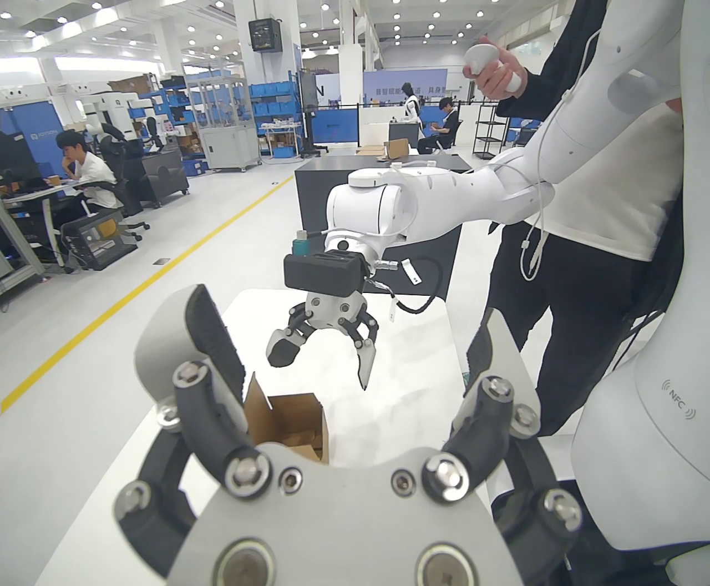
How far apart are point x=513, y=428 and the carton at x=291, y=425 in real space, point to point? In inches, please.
I get 16.5 inches.
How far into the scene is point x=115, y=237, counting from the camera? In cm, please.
The depth is 243.0 centimetres.
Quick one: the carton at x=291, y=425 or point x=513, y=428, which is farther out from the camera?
I think the carton at x=291, y=425.
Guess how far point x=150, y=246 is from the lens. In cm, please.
About 262.0 centimetres from the camera.
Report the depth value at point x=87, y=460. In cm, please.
Roughly 98.9 centimetres.
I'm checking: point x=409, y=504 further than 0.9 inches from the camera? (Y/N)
Y.
